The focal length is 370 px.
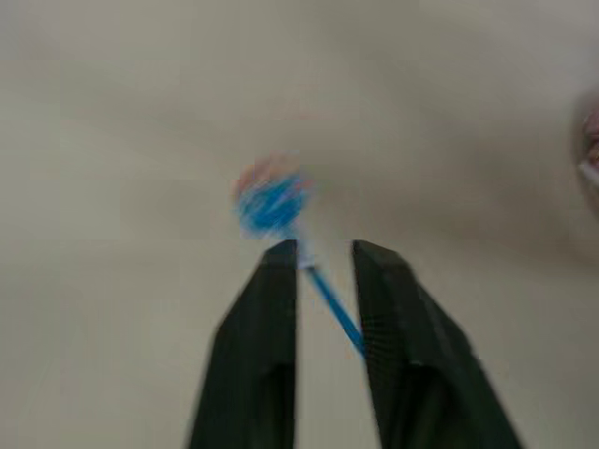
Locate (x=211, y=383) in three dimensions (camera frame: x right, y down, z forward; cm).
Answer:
(-1.4, 2.6, 5.9)

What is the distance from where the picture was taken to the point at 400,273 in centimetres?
7.4

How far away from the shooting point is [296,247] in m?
0.087

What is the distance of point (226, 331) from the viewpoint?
0.215ft

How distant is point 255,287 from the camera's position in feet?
0.234

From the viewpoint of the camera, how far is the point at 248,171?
170 mm

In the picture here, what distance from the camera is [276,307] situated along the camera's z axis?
0.065m

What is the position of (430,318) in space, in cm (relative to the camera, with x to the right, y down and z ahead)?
(2.3, 1.6, 6.5)

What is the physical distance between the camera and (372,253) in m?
0.085

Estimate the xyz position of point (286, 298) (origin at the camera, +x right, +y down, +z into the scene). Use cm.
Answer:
(-0.2, 1.3, 6.7)

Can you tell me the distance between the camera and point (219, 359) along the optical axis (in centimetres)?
6.2

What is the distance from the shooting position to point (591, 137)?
0.658 feet
